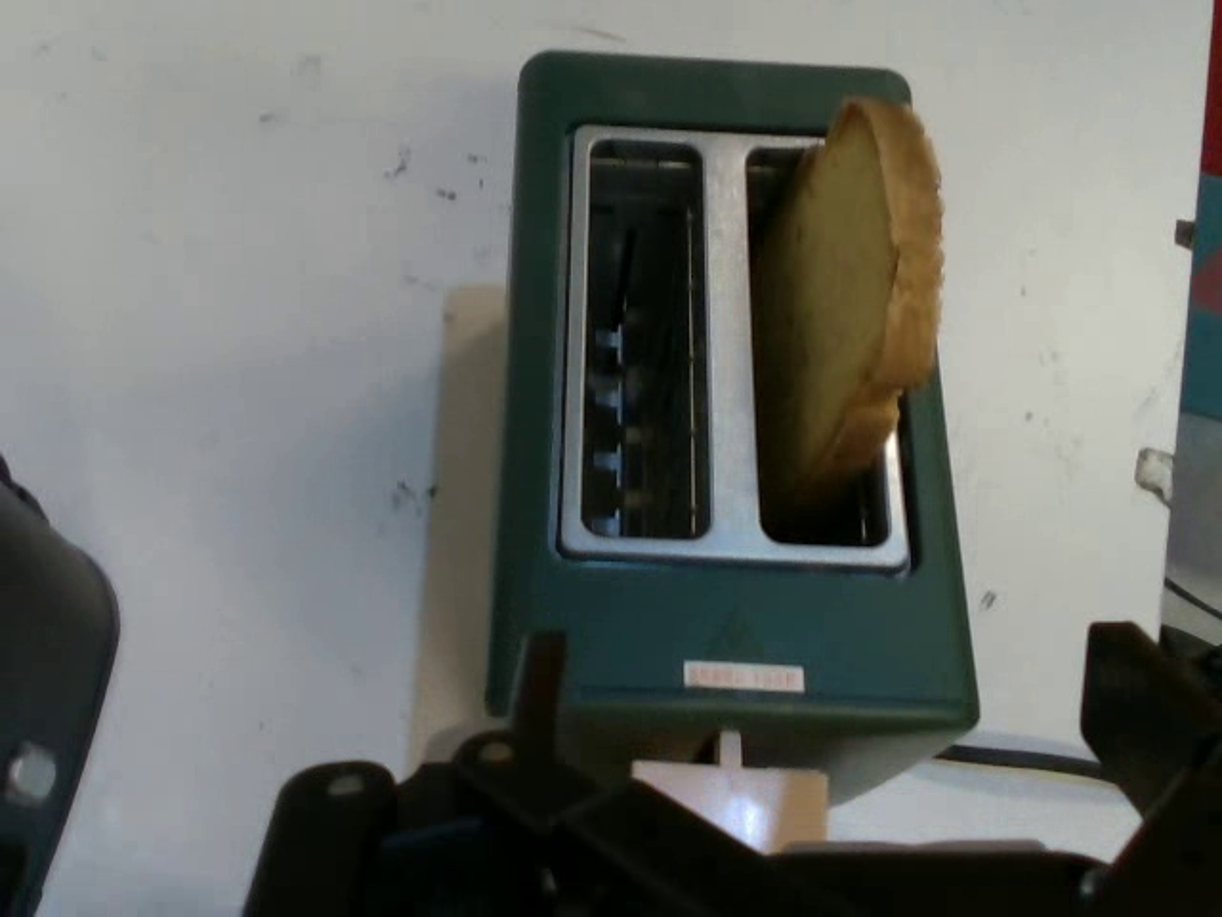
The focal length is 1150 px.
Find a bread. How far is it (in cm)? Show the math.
Pixel: (860, 287)
Edge pixels: (846, 102), (846, 491)
Apparent span = 491 - 102 = 389 px
Real span ≈ 10.9 cm
Depth = focal length × real span / apparent span = 1150 × 10.9 / 389 = 32.2 cm
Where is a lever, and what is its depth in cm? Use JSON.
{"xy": [737, 799], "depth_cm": 29.1}
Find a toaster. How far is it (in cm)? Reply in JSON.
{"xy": [575, 383], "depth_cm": 31.4}
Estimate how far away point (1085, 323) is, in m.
0.530
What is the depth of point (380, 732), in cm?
43.1
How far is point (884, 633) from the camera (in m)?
0.291
